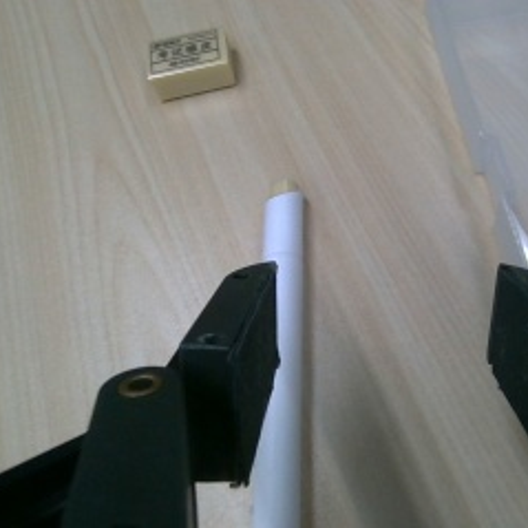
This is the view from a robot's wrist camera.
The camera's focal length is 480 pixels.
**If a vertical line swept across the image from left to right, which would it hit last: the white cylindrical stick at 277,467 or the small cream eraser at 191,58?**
the white cylindrical stick

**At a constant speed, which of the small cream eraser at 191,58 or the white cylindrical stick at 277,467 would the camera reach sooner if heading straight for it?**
the white cylindrical stick

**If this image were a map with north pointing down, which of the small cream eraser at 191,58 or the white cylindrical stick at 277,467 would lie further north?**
the white cylindrical stick

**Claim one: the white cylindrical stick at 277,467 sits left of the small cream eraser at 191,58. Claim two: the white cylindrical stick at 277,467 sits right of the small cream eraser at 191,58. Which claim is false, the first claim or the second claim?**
the first claim

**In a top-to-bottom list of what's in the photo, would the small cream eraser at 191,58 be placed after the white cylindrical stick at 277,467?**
no

